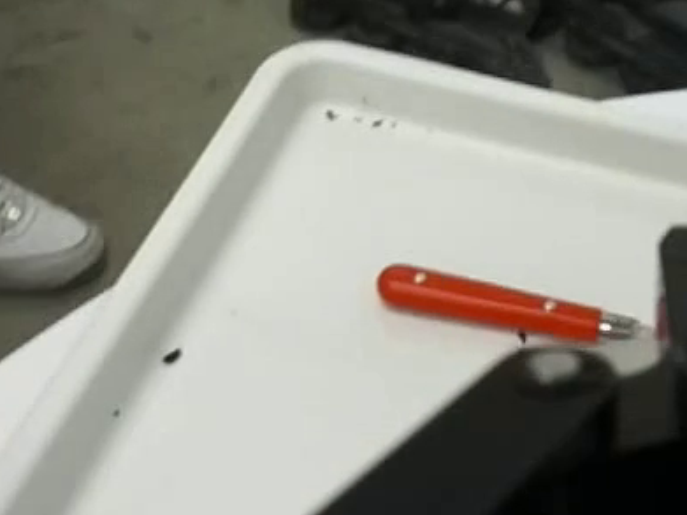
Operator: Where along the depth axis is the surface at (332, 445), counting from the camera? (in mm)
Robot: Maybe 457 millimetres.
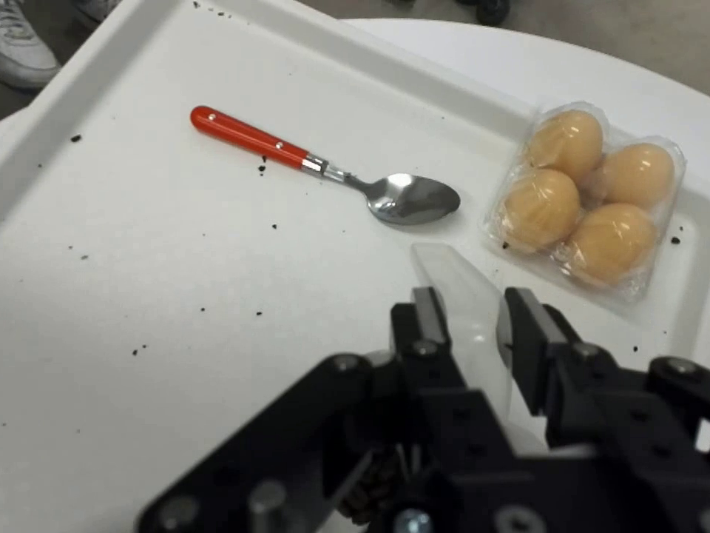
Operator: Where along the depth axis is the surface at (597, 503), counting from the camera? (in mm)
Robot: Maybe 86 millimetres.
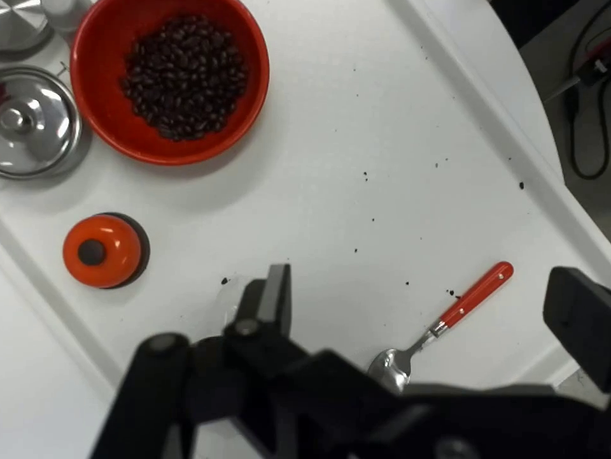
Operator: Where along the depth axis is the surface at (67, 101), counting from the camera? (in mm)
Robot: Maybe 421 millimetres.
